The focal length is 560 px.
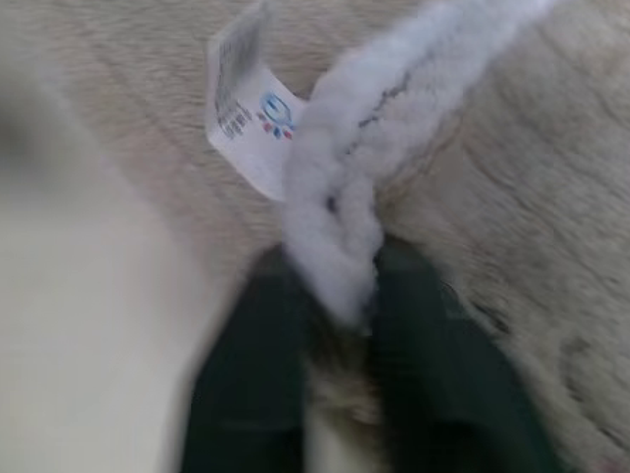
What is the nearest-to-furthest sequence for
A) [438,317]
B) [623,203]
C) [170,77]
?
[438,317]
[623,203]
[170,77]

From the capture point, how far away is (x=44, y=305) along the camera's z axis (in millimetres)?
116

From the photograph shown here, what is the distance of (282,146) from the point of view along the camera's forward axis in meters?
0.11

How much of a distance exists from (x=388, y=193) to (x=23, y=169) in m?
0.09

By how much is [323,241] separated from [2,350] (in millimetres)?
77

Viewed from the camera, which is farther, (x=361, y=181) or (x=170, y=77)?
(x=170, y=77)

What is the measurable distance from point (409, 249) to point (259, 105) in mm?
49

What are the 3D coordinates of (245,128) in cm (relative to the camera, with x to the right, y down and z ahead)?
(-1.4, -2.1, 10.9)

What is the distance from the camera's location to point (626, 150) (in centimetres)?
9.7

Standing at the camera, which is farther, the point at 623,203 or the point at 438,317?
the point at 623,203

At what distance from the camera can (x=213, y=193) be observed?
11.2cm

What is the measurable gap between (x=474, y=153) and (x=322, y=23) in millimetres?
60

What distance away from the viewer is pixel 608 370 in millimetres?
85

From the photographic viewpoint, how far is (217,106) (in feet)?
0.36

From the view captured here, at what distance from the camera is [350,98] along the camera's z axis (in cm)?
10.0

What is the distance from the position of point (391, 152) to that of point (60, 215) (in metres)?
0.08

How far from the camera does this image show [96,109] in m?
0.13

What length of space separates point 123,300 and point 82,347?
13mm

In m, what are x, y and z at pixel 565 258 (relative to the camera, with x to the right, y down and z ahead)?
(0.040, 0.003, 0.092)

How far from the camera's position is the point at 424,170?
0.10m

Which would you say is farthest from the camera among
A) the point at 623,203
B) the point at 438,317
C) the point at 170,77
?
the point at 170,77

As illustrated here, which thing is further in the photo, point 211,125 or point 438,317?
point 211,125

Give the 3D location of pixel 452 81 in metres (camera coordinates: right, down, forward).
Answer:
(0.024, -0.028, 0.101)
